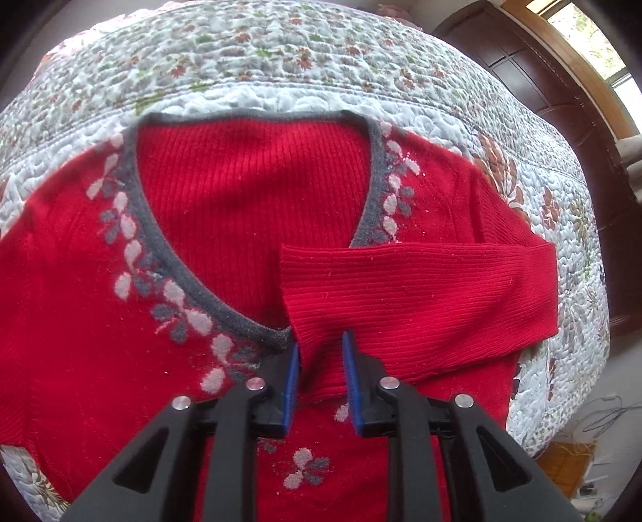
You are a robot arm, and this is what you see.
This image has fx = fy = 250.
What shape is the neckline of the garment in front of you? It is a wide, rounded scoop that curves down like a U.
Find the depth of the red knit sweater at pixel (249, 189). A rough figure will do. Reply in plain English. Looking through the camera, the red knit sweater at pixel (249, 189) is about 120 millimeters away.
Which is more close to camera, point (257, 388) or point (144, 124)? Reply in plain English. Measured from the camera, the closer of point (257, 388) and point (144, 124) is point (257, 388).
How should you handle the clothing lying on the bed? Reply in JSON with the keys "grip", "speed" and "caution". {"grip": "gentle pinch on a folded layer of fabric", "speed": "slow", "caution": "avoid snagging the knit or pulling on the decorations"}
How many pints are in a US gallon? Eight pints
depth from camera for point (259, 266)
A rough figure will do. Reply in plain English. Along the camera's viewing axis, point (259, 266) is 121 millimeters out.
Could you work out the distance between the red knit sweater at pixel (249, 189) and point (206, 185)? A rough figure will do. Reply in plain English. The red knit sweater at pixel (249, 189) and point (206, 185) are 24 millimeters apart.
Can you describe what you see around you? A red knit garment with grey trim and leaf-like decorations is spread on a pale quilted cover with a floral pattern. One of its sleeves is folded across the front, close to my two gripper fingers. Behind the bedding there is a dark wooden panel and a bright window in the upper right.
